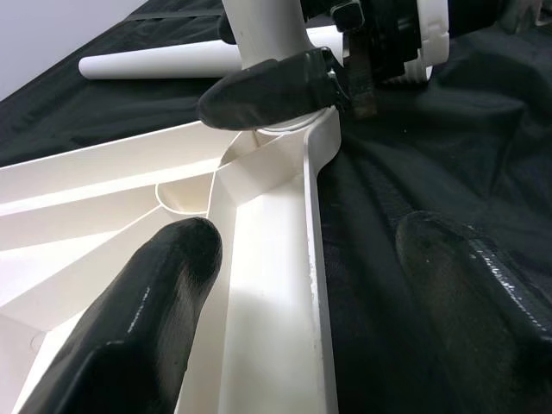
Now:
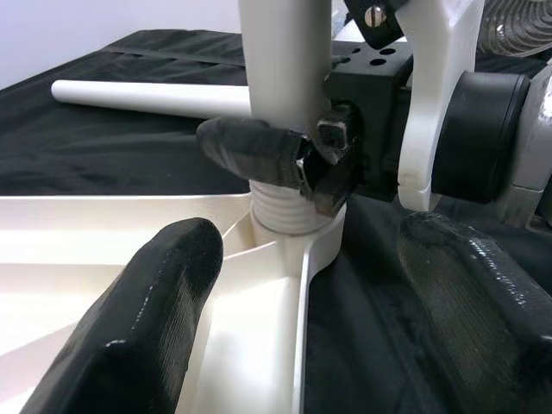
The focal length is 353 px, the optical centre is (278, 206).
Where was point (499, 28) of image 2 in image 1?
out of view
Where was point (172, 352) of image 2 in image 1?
on the gripper
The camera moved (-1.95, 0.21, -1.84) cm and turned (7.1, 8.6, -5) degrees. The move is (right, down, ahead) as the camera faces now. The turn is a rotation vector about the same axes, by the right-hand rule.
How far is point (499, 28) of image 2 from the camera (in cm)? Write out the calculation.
Match in image 1: out of view, so can't triangulate
Depth by eye: about 46.2 cm
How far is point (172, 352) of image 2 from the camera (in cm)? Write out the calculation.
Match in image 1: it moves with the camera, so can't triangulate
Depth by eye: about 6.6 cm
